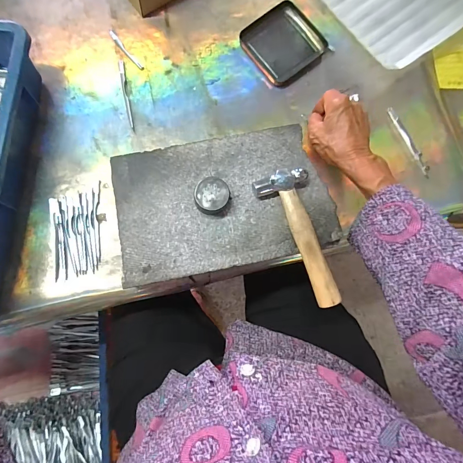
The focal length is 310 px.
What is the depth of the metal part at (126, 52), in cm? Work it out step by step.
Edge pixels: (109, 31), (142, 70)
Real size ~ 7.4 cm
Size in the image = sqrt((142 - 109)**2 + (70 - 31)**2) = 51 px
Depth = focal length * real size / size in the image = 310 * 7.4 / 51 = 45.0 cm
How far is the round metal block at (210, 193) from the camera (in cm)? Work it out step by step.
Edge pixels: (212, 176), (211, 215)
Real size ~ 4.3 cm
Size in the image = sqrt((212 - 211)**2 + (215 - 176)**2) = 39 px
Depth = focal length * real size / size in the image = 310 * 4.3 / 39 = 34.2 cm
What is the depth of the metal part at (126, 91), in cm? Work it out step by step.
Edge pixels: (120, 59), (131, 130)
Real size ~ 10.1 cm
Size in the image = sqrt((131 - 120)**2 + (130 - 59)**2) = 72 px
Depth = focal length * real size / size in the image = 310 * 10.1 / 72 = 43.5 cm
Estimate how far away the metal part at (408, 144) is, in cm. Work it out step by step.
Edge pixels: (387, 108), (428, 174)
Real size ~ 10.7 cm
Size in the image = sqrt((428 - 387)**2 + (174 - 108)**2) = 78 px
Depth = focal length * real size / size in the image = 310 * 10.7 / 78 = 42.5 cm
